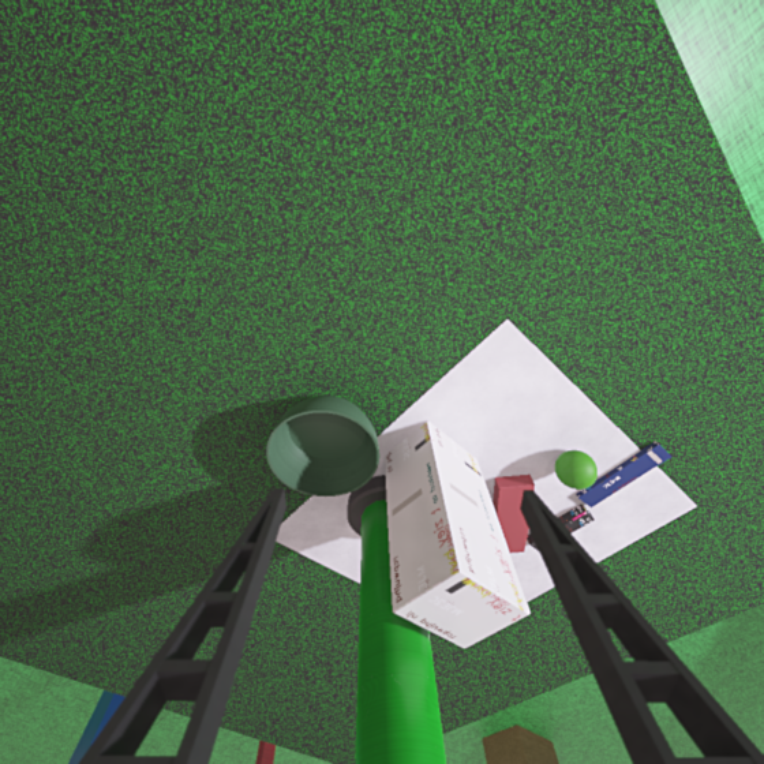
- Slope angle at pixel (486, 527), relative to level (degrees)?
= 90
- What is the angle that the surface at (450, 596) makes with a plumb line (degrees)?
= 90
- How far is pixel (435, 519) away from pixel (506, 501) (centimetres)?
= 16.5
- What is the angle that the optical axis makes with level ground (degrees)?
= 59
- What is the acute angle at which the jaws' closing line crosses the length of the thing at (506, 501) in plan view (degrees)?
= 85
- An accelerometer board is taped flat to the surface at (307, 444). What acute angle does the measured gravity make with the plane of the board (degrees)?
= 89
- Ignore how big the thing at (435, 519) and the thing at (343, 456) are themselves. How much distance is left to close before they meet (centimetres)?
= 1.7
